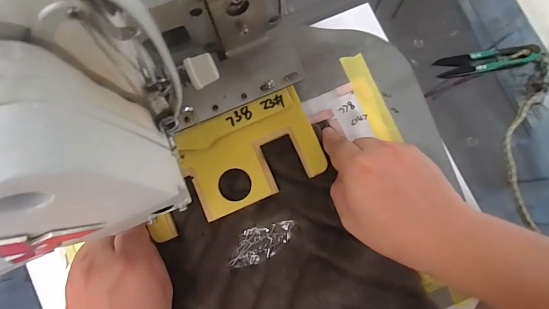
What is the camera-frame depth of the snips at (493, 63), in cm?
34.0
